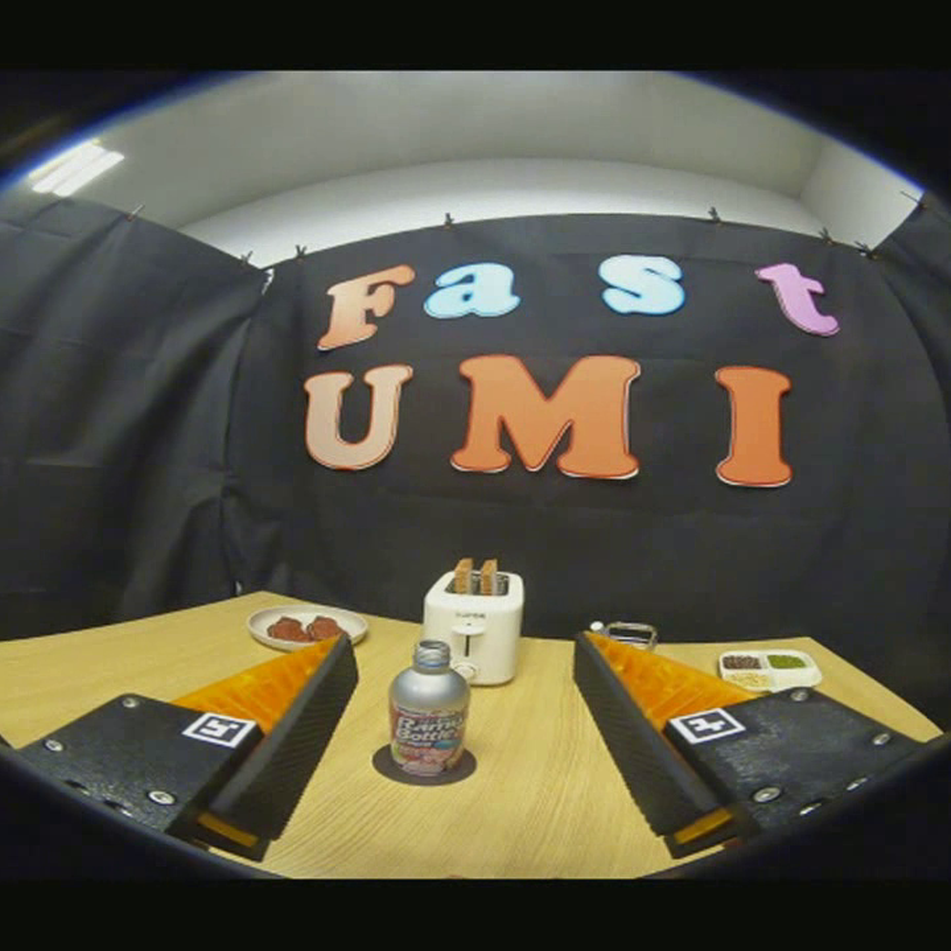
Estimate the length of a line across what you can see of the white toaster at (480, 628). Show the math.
Physical size ~ 12.4 cm
Edges: (423, 628), (519, 628)
Apparent size = 519 - 423 = 96 px
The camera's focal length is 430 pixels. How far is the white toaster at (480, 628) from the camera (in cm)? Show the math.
Depth = focal length * physical size / apparent size = 430 * 12.4 / 96 = 55.5 cm
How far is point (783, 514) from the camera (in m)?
0.636
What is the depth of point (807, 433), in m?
0.614
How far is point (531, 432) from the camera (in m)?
0.785
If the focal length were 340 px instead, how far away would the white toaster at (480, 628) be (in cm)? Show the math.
Depth = focal length * physical size / apparent size = 340 * 12.4 / 96 = 43.9 cm
